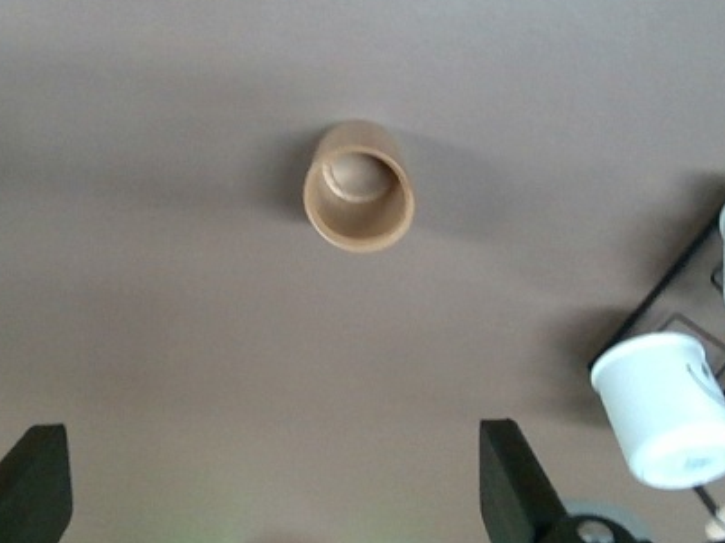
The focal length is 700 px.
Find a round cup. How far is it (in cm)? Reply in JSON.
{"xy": [677, 432], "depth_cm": 50.5}
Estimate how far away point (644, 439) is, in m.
0.517
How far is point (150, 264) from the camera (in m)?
0.665
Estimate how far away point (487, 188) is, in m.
0.632
